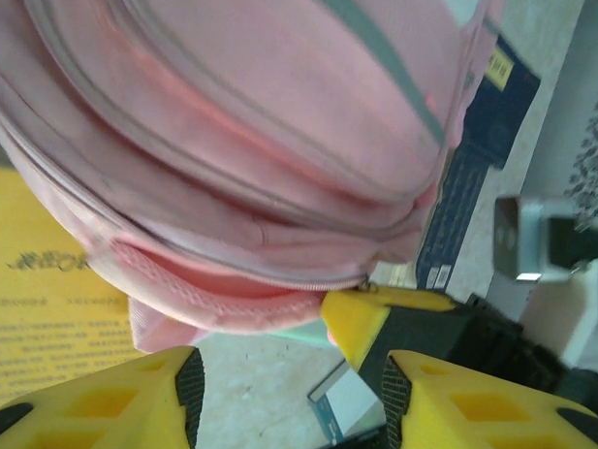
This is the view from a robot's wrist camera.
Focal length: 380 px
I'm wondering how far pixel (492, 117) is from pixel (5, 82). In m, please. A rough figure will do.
Around 0.51 metres, point to point.

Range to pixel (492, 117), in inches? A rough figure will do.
It's roughly 19 inches from the lens.

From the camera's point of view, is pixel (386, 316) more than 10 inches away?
nope

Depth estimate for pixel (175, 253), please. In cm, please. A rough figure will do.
15 centimetres from the camera.

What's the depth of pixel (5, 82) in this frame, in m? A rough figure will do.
About 0.12 metres from the camera.

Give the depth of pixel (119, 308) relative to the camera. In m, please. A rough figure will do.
Roughly 0.24 metres from the viewpoint.

